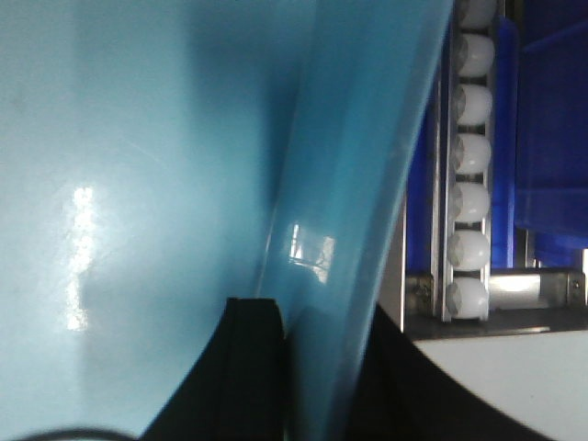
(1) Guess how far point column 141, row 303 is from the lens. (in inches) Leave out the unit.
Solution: 7.2
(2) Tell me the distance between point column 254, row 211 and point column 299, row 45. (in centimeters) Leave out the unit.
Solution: 6.9
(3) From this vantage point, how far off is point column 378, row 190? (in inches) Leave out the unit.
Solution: 3.0
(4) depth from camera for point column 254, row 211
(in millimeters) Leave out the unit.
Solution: 186
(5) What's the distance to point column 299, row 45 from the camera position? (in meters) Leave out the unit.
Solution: 0.183
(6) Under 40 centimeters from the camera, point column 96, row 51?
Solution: yes
